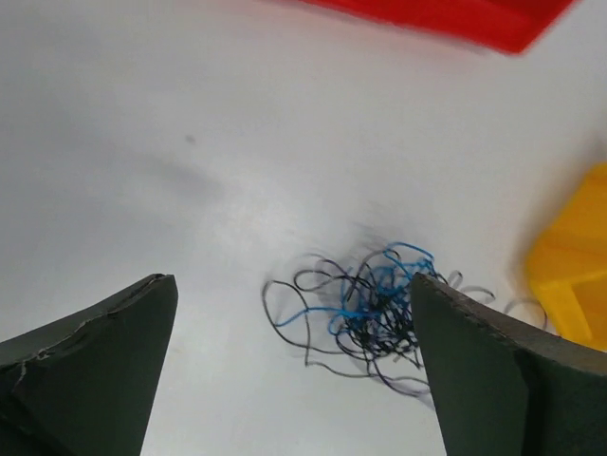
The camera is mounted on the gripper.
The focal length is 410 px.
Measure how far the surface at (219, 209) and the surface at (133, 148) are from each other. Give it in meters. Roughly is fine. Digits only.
0.06
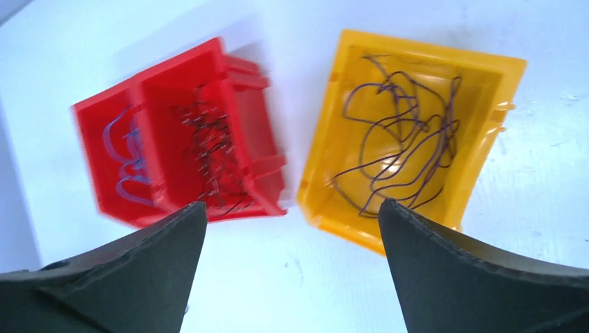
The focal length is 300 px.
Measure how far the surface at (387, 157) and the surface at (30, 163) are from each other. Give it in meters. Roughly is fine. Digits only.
0.68
